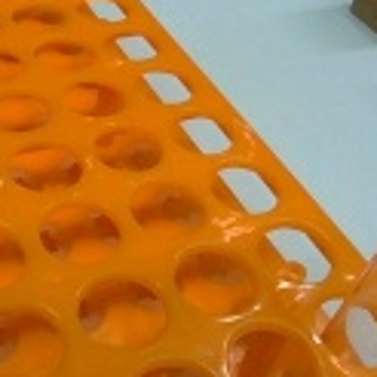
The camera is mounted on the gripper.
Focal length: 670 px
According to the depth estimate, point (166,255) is 5.9 inches from the camera.
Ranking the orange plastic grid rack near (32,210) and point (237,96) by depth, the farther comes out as point (237,96).
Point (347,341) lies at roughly 5.5 inches from the camera.
